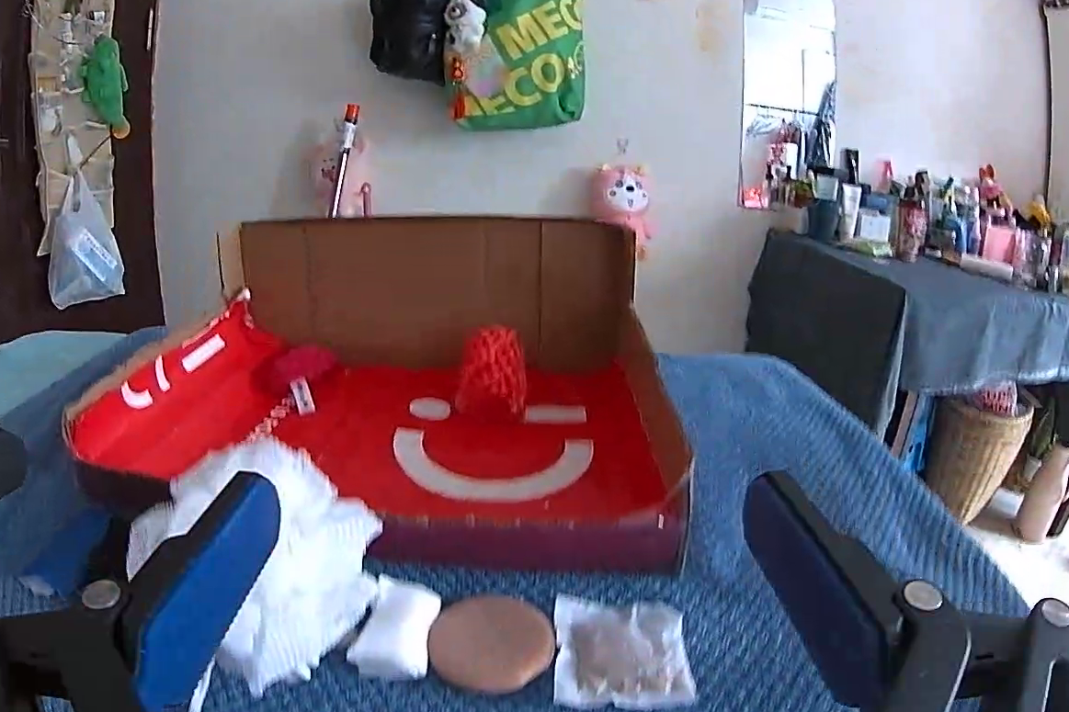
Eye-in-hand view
**Starting a slow downward pan at the top of the picture, which would a viewer see before the other: the white tissue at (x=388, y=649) or the red knitted ball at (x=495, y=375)?
(A) the red knitted ball
(B) the white tissue**
A

**Which of the red knitted ball or the white tissue would a ball rolled straight from the camera at constant speed hit first, if aimed at each in turn?
(A) the white tissue
(B) the red knitted ball**
A

**If the items were listed from top to bottom as they appear in the image, would the red knitted ball come after the white tissue?
(A) no
(B) yes**
A

